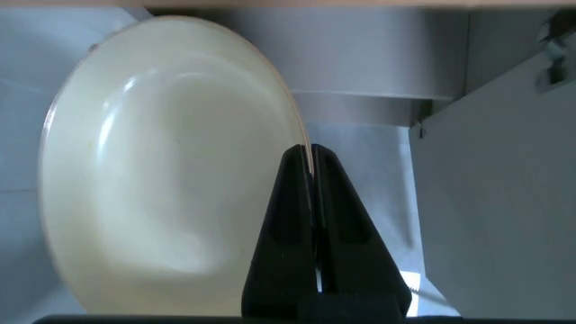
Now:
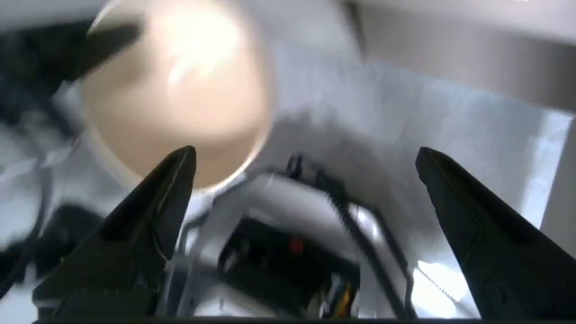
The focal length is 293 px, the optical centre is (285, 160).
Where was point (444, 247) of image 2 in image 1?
hidden
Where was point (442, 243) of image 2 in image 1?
hidden
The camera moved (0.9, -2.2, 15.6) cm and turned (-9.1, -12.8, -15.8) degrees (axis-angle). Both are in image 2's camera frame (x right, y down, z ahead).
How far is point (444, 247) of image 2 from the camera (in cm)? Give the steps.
Same point in image 1: hidden, so can't triangulate
Depth ~ 69.9 cm
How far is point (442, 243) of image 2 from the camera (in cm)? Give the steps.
Same point in image 1: hidden, so can't triangulate
Depth ~ 69.9 cm
